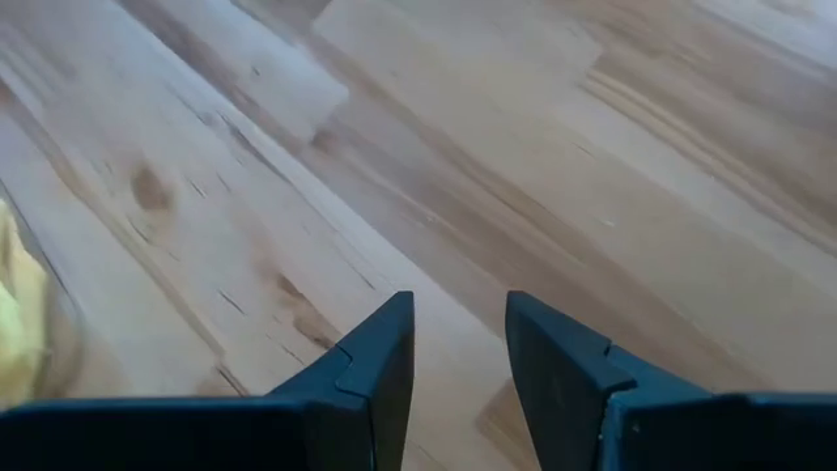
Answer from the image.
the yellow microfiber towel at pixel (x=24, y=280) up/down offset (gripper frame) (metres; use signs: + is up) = -0.045
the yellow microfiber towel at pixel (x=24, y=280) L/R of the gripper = left
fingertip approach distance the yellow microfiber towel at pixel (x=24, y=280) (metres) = 0.107
